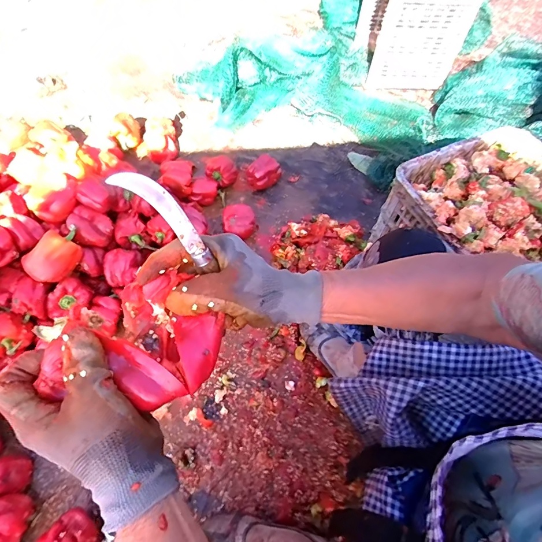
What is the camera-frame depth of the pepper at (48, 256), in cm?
67.9
